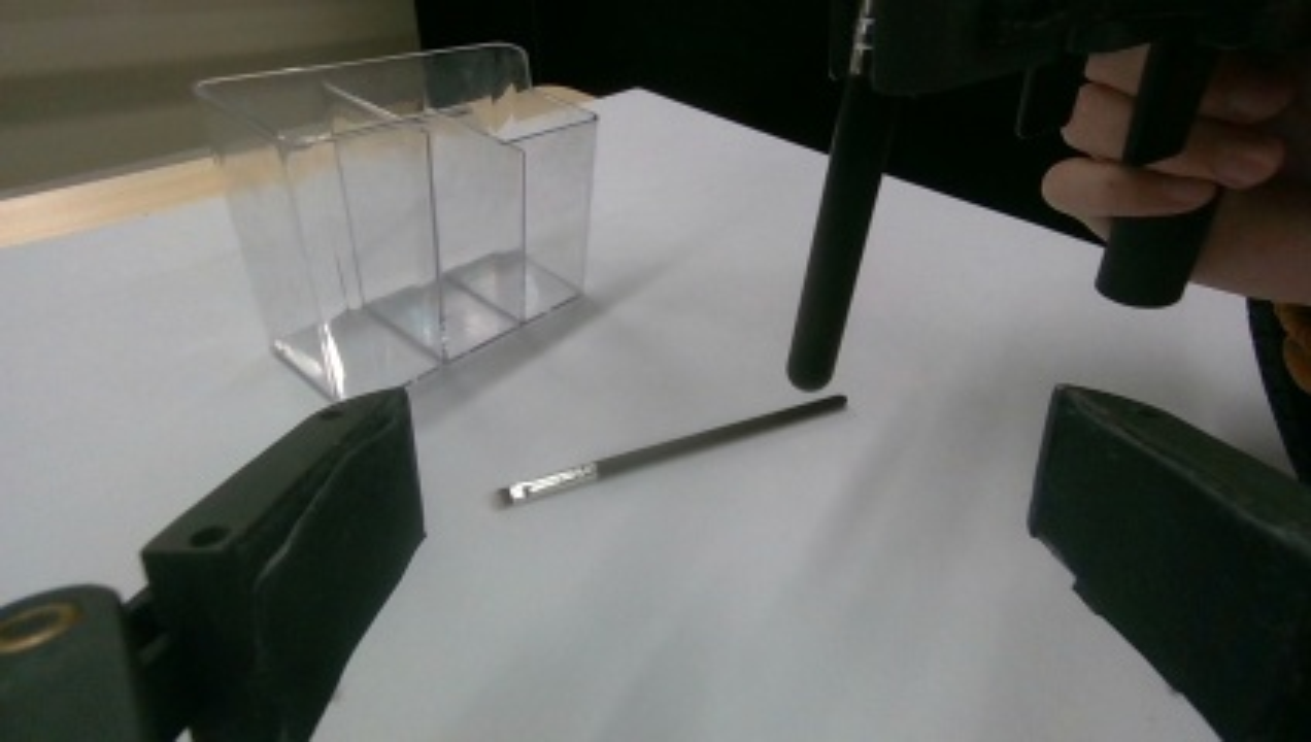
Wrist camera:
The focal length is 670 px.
Q: If the gripper fingers can only open to 0.08 meters, is the organizer at (406,162) narrow enough to fit between them? Reply YES or NO.
A: NO
Q: Considering the location of the organizer at (406,162), what displacement along the camera's left/right, up/down and forward/back would the silver ferrule at (527,490) need to reach it?
A: Left: 0.035 meters; up: 0.105 meters; back: 0.015 meters
